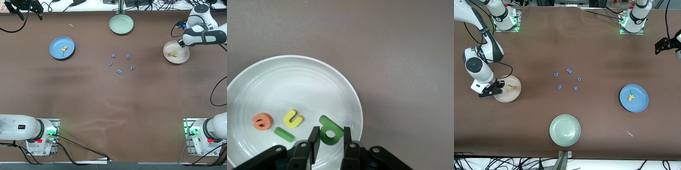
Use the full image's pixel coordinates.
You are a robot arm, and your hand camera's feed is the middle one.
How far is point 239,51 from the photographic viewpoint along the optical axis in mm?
192

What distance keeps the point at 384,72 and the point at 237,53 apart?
0.224 metres

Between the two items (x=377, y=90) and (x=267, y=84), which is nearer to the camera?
(x=267, y=84)

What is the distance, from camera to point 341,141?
0.722 feet

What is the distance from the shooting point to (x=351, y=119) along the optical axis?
215 millimetres

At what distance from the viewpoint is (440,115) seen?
25.7 centimetres

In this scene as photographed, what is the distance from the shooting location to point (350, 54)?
0.709 feet

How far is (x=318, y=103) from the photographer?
0.214 meters

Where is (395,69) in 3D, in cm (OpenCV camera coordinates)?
(9.2, -2.7, 23.1)

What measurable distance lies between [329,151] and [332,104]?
0.079m

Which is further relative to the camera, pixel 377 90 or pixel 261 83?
pixel 377 90

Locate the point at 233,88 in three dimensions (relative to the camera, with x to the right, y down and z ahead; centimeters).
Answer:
(-14.0, 0.4, 17.7)

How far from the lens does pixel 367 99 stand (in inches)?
9.07

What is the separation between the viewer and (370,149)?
0.109 m

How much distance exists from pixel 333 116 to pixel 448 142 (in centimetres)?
23.6

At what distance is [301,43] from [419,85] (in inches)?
8.31

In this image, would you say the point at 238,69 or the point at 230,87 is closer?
the point at 230,87
